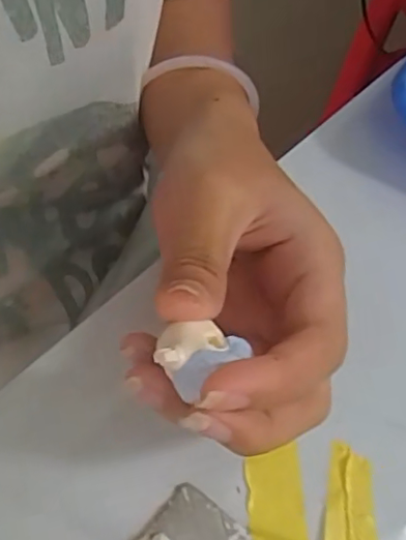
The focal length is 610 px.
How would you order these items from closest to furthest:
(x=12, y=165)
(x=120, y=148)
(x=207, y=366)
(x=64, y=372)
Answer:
(x=207, y=366) < (x=64, y=372) < (x=12, y=165) < (x=120, y=148)

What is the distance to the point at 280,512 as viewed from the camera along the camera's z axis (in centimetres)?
20.6

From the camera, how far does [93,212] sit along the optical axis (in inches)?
13.50

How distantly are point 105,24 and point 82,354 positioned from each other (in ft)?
0.445

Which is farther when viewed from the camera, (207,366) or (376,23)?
(376,23)

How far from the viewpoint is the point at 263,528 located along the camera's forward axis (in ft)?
0.666

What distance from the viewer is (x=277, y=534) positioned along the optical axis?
7.93 inches

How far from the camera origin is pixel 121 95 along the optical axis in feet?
0.936

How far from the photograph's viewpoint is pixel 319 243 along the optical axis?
194 mm

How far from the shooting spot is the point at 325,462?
21.7 cm

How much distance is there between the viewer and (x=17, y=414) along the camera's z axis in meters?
0.226

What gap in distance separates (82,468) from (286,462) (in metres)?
0.075

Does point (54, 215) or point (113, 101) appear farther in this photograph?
point (54, 215)

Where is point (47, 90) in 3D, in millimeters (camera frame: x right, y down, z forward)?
(-65, -74, 255)

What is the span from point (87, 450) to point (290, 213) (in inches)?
4.46

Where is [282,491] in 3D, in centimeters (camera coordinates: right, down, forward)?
(2.8, 7.9, 21.1)

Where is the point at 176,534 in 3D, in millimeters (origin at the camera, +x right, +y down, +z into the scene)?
(-9, 90, 199)

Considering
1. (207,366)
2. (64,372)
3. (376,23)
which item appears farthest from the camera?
(376,23)

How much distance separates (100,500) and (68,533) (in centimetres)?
1.6

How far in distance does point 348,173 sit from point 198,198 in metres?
0.125

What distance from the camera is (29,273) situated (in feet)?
1.086

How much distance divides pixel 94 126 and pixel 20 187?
4.7cm

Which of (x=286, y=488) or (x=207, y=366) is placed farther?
(x=286, y=488)
